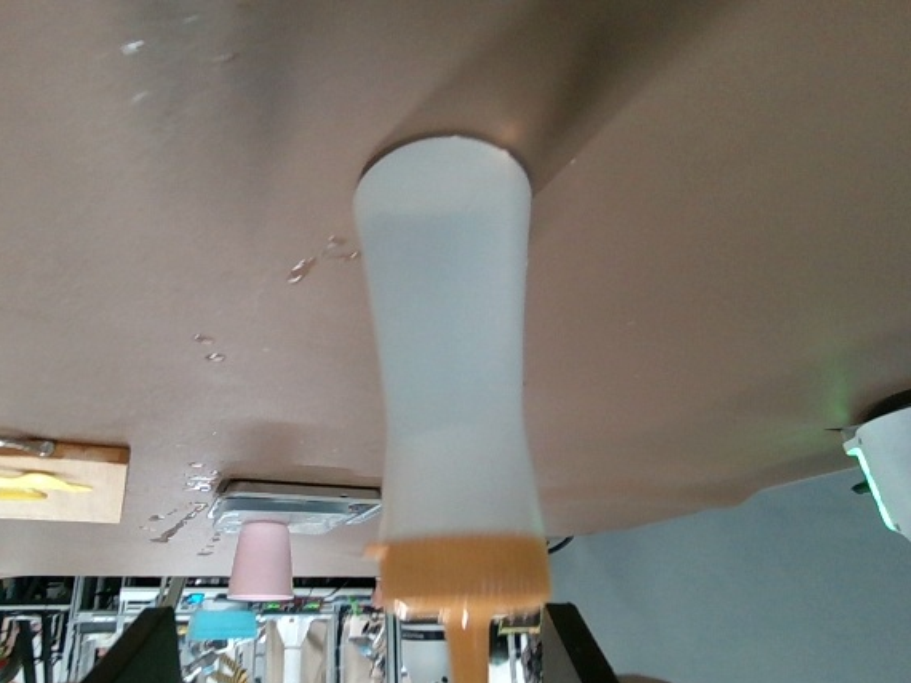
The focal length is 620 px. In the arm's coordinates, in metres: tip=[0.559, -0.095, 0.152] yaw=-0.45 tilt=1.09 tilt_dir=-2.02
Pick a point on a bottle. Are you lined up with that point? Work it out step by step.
Bottle: at (451, 416)
Going straight down, the gripper lands at: (367, 139)
Error right in the image ~ 0.026 m
Error up in the image ~ -0.008 m
Image right, in the arm's axes = (cos(yaw), sin(yaw)) = (cos(-0.45), sin(-0.45)) = (0.900, -0.435)
Image up, in the arm's axes = (-sin(yaw), cos(yaw)) = (0.435, 0.900)
Move = error right * image right + error up * image up = 0.026 * (0.900, -0.435) + (-0.008) * (0.435, 0.900) = (0.020, -0.019) m
Goal = tip + move = (0.559, -0.095) + (0.020, -0.019) = (0.579, -0.114) m
Distance to move = sqrt(0.020**2 + (-0.019)**2) = 0.028 m
Lined up (within 0.02 m)? 0.028 >= 0.02, so no
